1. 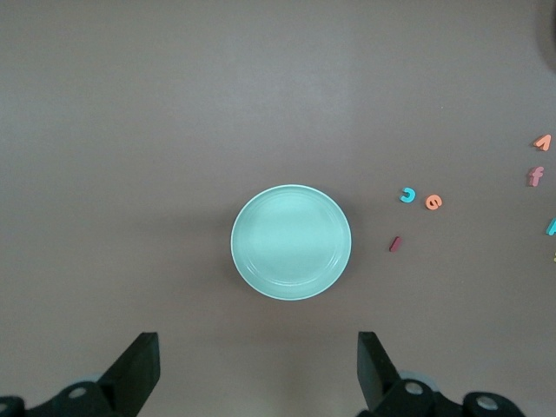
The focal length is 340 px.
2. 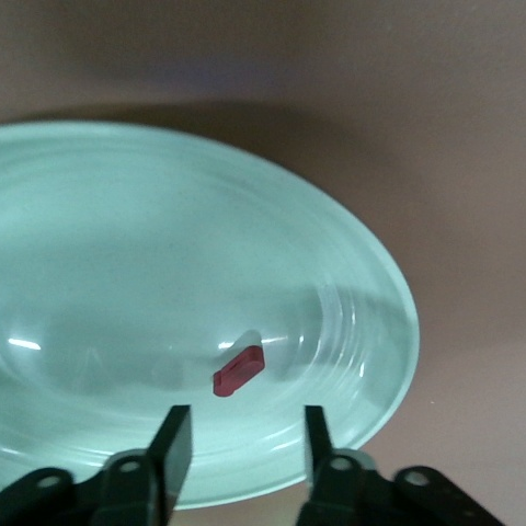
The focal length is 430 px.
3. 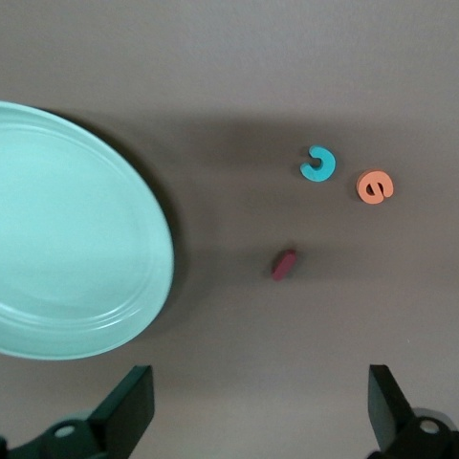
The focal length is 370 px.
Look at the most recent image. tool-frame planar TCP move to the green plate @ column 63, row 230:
left 15.5 cm; up 5.4 cm
